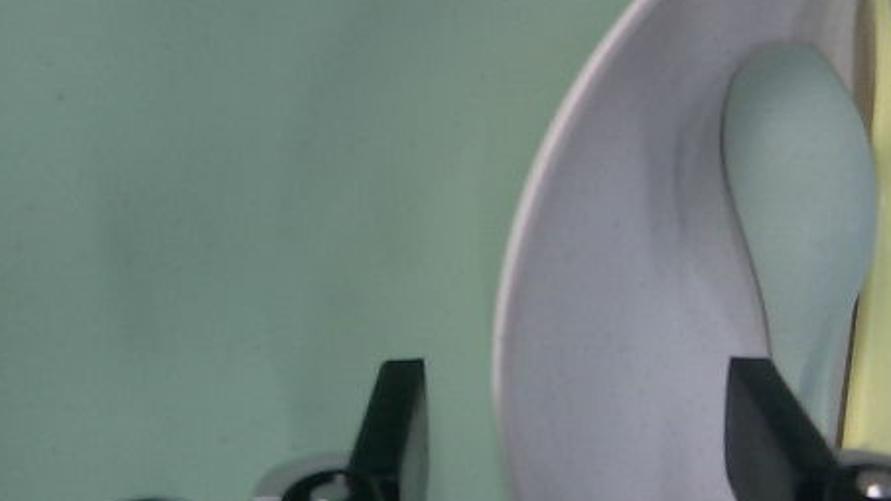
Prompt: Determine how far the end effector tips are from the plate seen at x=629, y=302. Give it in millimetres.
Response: 46 millimeters

